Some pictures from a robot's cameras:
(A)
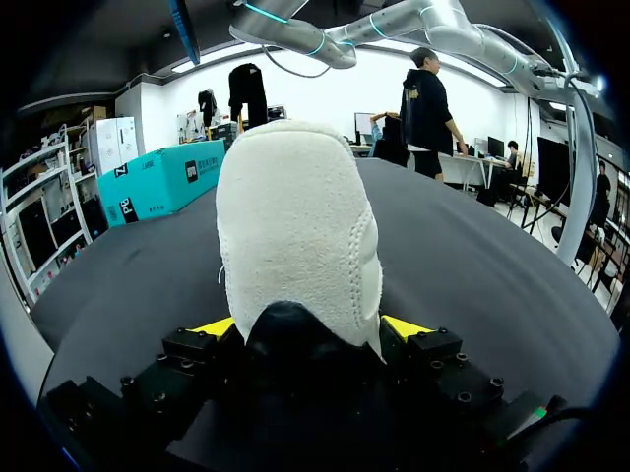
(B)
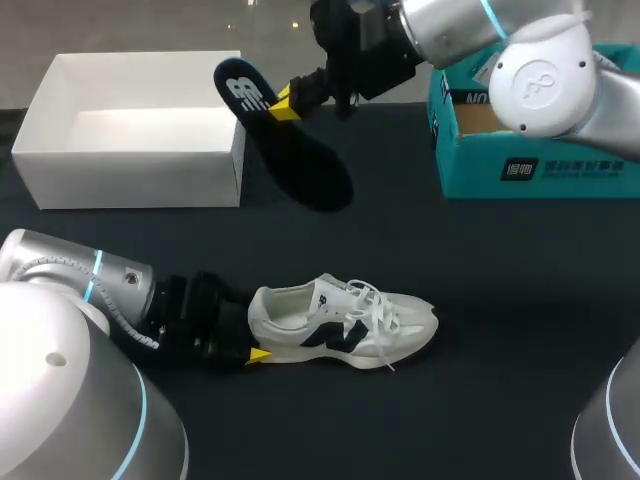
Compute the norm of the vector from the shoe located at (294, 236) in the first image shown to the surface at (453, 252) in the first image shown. 20.6 cm.
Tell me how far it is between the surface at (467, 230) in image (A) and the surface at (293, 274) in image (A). 27.8 cm.
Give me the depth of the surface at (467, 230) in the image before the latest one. 23.5 cm.
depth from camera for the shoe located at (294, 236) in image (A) 7.0 cm.
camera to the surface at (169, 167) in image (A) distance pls 36.8 cm.
